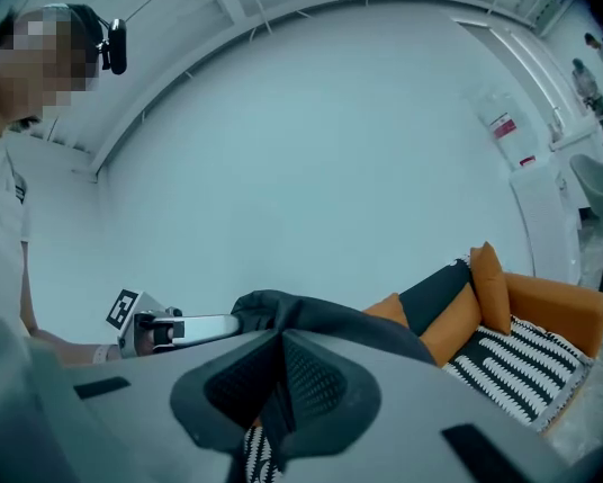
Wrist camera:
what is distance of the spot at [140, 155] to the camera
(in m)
0.965 m
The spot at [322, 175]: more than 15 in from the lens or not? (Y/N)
Y
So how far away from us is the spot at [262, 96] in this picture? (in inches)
32.6 in
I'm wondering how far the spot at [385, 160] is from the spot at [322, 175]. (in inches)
12.5 in
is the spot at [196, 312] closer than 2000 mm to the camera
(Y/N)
Y
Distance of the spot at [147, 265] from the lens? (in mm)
923 mm
